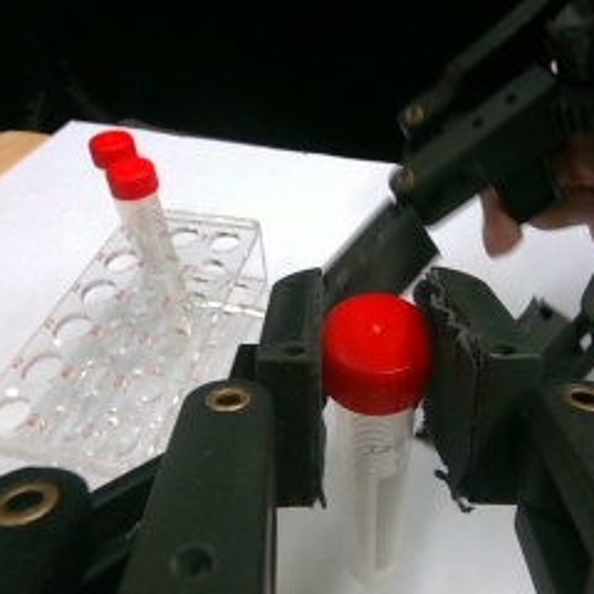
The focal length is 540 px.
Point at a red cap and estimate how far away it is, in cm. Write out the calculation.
Location: (377, 350)
Opposite edges: (376, 295), (376, 414)
Span in pixels = 414 - 295 = 119 px
Real span ≈ 1.9 cm
Distance = focal length * real span / span in pixels = 540 * 1.9 / 119 = 8.6 cm
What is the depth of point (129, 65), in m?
1.197
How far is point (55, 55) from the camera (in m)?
1.285
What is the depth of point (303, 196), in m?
0.437
